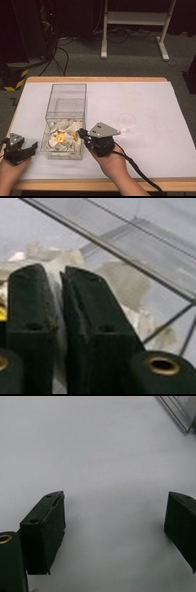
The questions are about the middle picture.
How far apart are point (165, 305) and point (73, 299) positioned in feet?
0.36

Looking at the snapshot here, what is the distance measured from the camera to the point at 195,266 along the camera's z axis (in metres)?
0.36

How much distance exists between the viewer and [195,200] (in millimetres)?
374

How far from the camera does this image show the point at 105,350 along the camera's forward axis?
0.08m

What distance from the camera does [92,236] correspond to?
0.20 metres

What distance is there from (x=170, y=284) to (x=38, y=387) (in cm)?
11.6

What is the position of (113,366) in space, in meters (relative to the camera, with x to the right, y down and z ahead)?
(0.002, 0.014, 0.081)

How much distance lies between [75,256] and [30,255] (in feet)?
0.12

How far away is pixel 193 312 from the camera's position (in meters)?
0.18

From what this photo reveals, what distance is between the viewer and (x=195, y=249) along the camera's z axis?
1.304ft

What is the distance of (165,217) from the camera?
0.40 metres

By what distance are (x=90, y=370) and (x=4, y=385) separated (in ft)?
0.07

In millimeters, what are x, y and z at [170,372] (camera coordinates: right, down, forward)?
(12, 13, 74)

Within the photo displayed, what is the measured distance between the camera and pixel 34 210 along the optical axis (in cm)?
23.3

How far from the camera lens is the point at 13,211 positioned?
9.73 inches

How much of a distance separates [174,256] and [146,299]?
147 millimetres

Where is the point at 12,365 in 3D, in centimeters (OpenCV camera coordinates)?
(-1.5, 1.2, 7.0)
